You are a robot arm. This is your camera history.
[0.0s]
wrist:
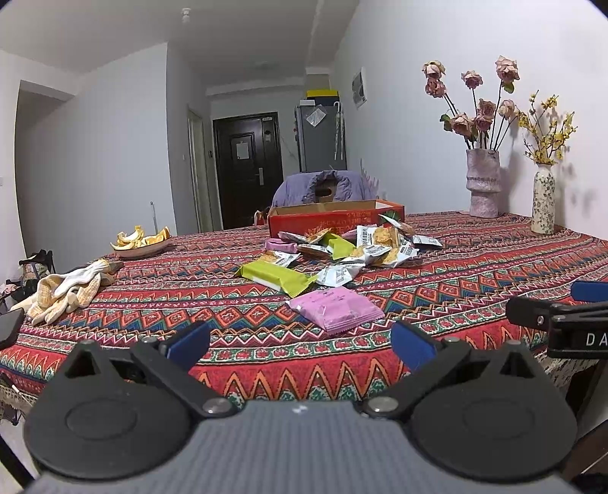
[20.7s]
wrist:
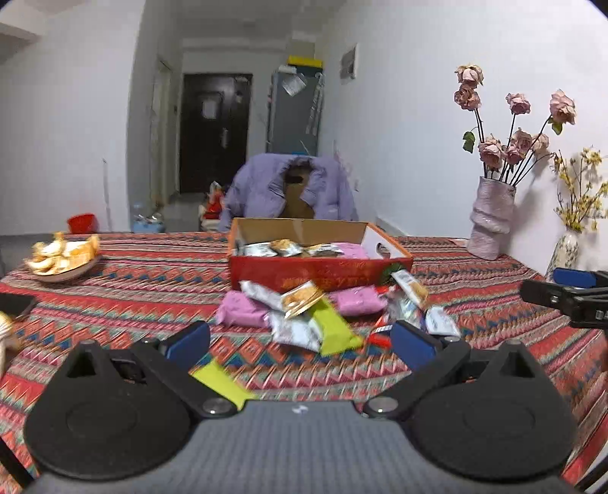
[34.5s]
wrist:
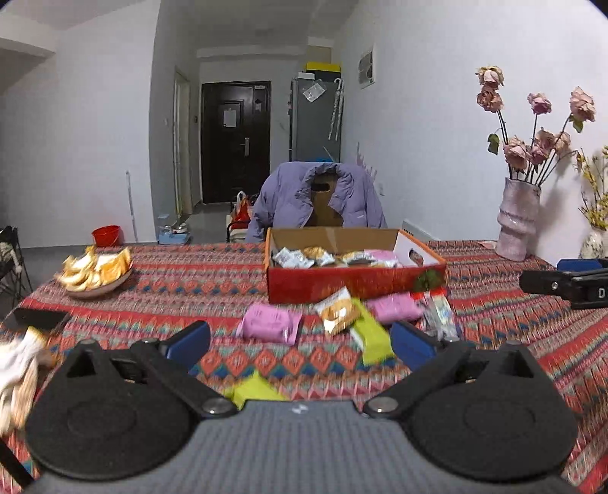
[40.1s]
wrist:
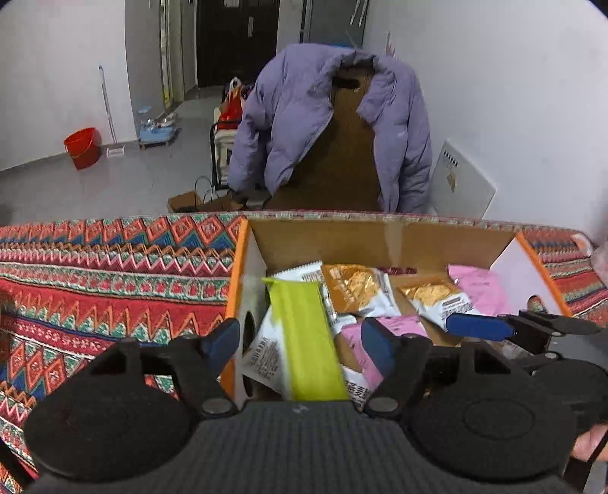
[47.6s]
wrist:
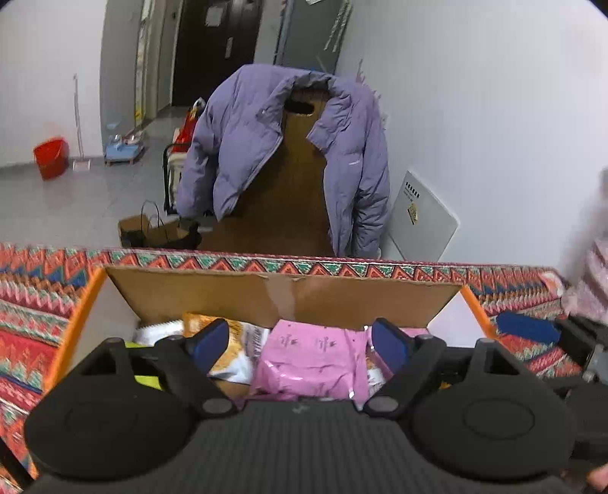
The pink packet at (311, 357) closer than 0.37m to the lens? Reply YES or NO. YES.
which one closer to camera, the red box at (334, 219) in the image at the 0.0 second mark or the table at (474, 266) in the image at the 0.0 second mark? The table.
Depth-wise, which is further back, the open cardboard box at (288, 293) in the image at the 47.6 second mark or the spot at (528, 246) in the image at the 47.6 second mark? The spot at (528, 246) in the image at the 47.6 second mark.
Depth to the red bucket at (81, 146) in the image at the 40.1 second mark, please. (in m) 1.741m.
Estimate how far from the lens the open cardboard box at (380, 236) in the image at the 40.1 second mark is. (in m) 0.274m.
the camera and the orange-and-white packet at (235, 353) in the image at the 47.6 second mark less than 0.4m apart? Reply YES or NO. YES.
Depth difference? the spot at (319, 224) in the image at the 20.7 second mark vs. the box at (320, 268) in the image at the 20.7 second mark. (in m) 0.213m.
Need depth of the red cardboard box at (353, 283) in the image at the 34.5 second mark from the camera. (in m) 0.465m.
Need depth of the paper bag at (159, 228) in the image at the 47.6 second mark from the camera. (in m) 0.987m.
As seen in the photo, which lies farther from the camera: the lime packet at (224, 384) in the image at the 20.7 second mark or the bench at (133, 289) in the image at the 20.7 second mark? The bench.
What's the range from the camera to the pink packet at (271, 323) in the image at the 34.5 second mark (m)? 0.382m.
